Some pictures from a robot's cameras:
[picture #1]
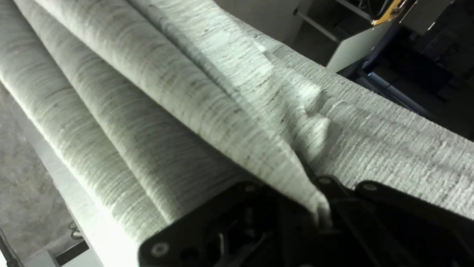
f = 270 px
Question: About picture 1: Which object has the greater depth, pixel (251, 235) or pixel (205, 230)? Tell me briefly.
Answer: Pixel (251, 235) is further away.

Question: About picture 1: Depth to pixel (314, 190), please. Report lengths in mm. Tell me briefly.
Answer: 111 mm from the camera.

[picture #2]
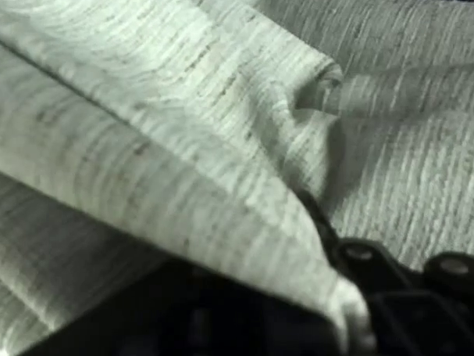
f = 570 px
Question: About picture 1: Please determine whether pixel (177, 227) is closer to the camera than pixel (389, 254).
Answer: no

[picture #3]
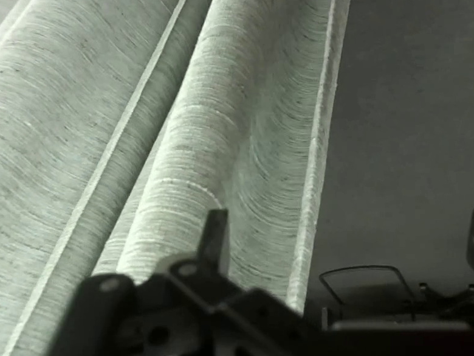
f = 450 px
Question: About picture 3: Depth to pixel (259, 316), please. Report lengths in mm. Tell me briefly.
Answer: It's roughly 90 mm from the lens.

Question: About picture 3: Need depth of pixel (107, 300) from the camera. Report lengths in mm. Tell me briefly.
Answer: It's 103 mm away.

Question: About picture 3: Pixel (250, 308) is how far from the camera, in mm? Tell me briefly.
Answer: Looks like 93 mm.

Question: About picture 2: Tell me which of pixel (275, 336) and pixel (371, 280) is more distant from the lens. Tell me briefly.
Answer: Pixel (371, 280), I'd say.

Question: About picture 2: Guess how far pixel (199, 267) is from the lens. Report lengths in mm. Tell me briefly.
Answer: Roughly 118 mm.

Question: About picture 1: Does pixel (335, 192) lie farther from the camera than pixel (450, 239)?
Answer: yes

